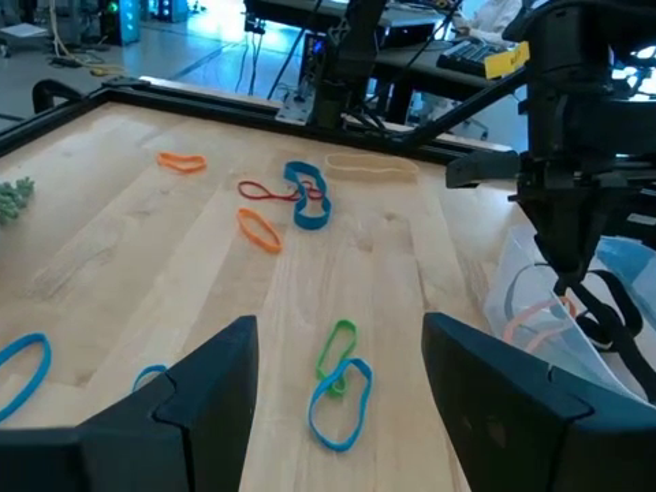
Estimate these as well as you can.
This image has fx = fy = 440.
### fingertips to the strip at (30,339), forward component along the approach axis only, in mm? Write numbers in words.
One hundred fifty-nine millimetres.

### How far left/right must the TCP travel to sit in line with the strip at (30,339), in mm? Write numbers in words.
Left one hundred eighty-nine millimetres.

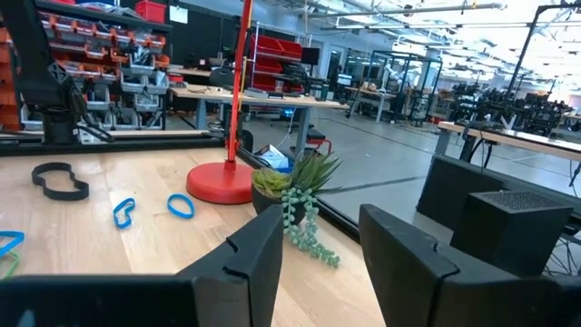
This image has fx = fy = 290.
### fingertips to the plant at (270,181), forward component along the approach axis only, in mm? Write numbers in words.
Three hundred ten millimetres.

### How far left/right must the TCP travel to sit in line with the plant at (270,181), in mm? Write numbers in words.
Left forty-three millimetres.

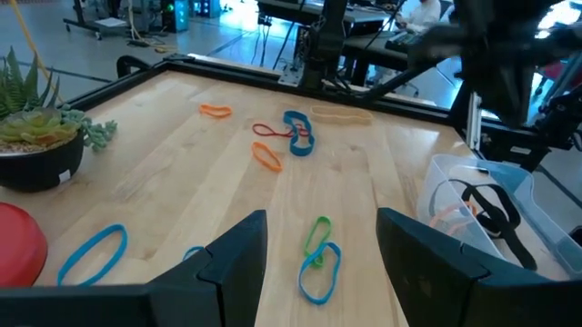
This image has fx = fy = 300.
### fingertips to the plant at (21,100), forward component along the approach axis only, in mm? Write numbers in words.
Two hundred sixteen millimetres.

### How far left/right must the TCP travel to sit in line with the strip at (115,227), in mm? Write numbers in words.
Left one hundred ninety millimetres.

